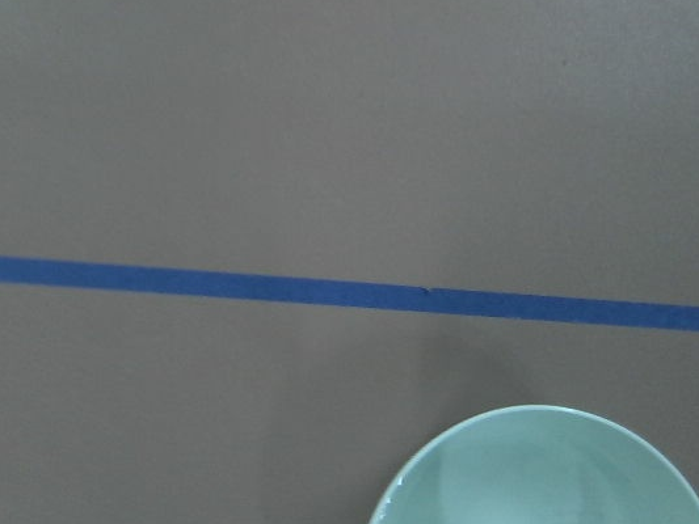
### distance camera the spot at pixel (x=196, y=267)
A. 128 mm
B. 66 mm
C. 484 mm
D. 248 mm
D

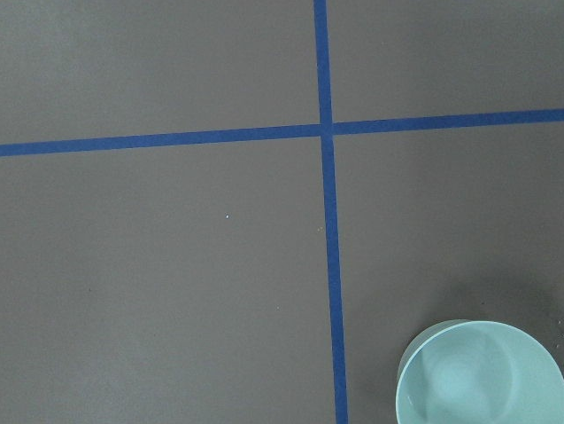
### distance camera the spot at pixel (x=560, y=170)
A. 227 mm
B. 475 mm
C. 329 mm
C

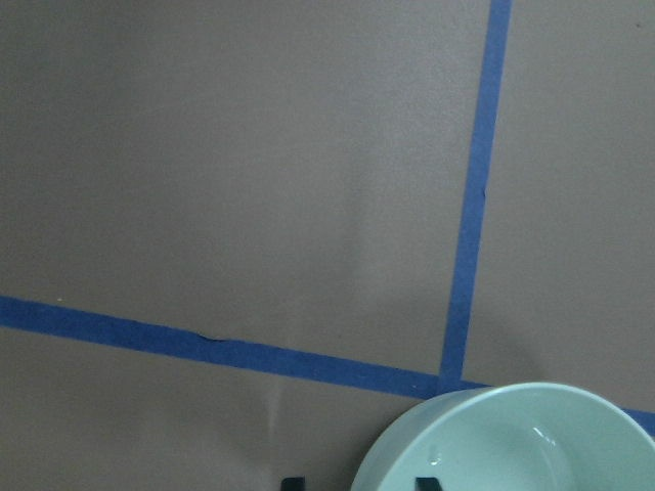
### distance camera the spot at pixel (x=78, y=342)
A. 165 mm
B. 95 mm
A

